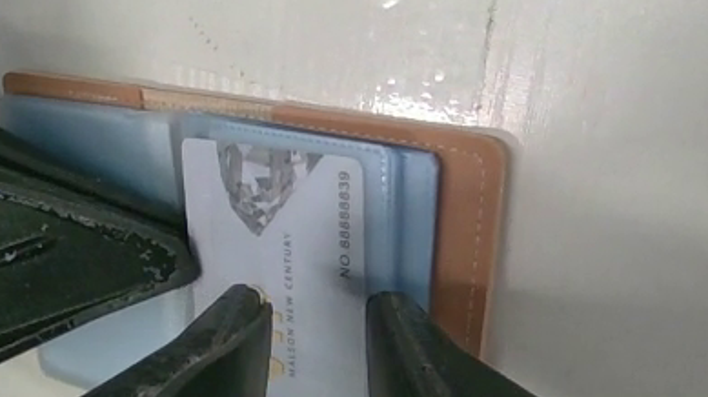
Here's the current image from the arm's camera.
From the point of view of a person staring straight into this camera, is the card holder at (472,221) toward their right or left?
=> left
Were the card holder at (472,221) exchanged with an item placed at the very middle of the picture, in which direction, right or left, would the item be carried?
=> right
